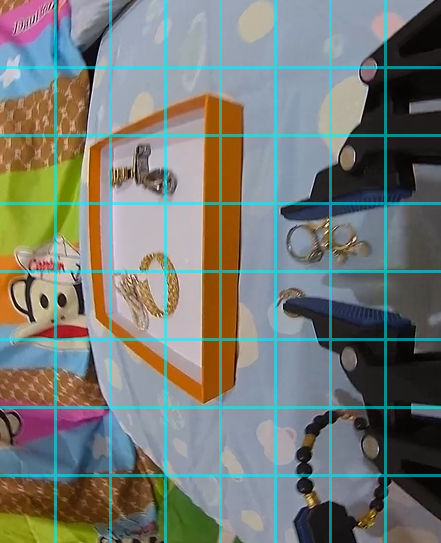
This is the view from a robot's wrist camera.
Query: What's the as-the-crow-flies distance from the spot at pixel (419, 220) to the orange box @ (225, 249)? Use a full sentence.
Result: The real-world distance between the spot at pixel (419, 220) and the orange box @ (225, 249) is approximately 114 mm.
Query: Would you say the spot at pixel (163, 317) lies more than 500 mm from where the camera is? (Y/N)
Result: N.
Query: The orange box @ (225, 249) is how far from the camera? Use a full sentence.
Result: From the lens, the orange box @ (225, 249) is about 185 mm away.
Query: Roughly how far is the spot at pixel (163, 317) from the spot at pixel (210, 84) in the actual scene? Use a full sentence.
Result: The Euclidean distance from the spot at pixel (163, 317) to the spot at pixel (210, 84) measures 209 mm.
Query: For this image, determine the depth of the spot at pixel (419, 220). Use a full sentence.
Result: The spot at pixel (419, 220) lies at roughly 113 mm from the camera.
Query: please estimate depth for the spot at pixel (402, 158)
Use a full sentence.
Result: The distance between the camera and the spot at pixel (402, 158) comes out to 60 mm.
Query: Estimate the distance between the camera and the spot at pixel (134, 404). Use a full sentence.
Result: Measured from the camera, the spot at pixel (134, 404) is 369 mm away.
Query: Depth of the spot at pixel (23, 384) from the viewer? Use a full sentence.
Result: The camera sees the spot at pixel (23, 384) at a depth of 523 mm.
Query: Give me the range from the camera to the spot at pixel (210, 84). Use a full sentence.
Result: The camera is separated from the spot at pixel (210, 84) by 189 mm.
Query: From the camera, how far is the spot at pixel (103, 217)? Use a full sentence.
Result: The z-distance from the camera to the spot at pixel (103, 217) is 322 mm.
